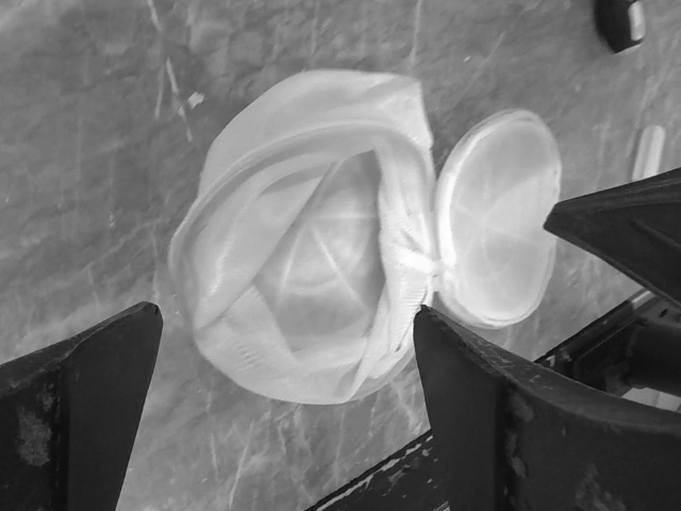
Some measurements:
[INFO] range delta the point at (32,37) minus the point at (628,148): -265 millimeters
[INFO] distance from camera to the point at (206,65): 234 millimeters
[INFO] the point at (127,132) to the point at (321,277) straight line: 134 millimeters
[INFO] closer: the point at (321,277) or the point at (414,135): the point at (414,135)
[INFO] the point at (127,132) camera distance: 216 millimeters
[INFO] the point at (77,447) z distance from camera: 91 millimeters
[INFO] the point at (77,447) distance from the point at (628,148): 511 millimeters
